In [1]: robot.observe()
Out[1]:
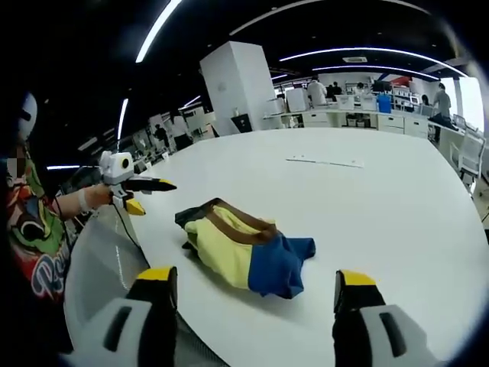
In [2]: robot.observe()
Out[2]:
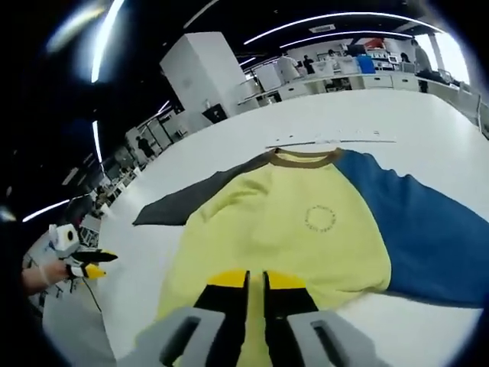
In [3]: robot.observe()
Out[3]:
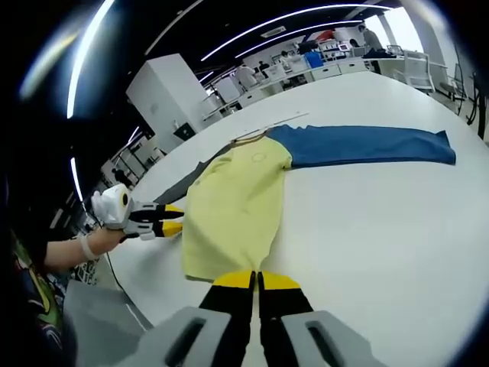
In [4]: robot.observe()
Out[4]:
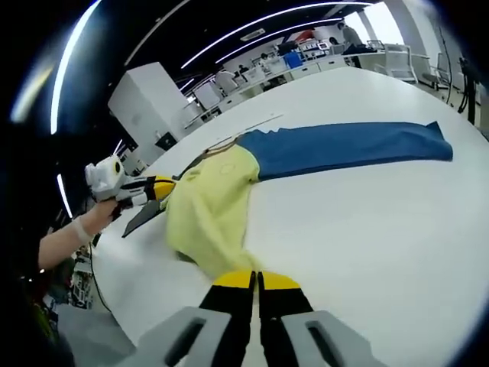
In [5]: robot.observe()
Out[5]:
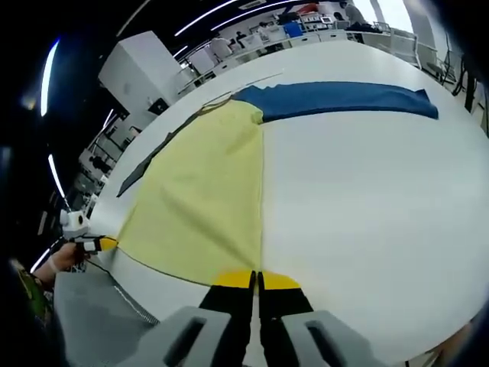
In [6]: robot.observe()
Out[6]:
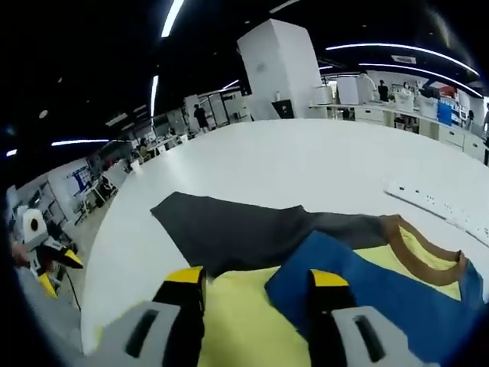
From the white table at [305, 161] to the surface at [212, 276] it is 31.4 centimeters.
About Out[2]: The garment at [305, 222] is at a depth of 16.3 centimeters.
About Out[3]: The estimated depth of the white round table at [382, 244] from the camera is 10.8 centimeters.
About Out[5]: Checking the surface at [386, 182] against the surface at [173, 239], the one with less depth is the surface at [386, 182].
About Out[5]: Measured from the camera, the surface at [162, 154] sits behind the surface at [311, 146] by 20.2 centimeters.
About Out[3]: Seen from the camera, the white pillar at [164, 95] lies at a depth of 214.8 centimeters.
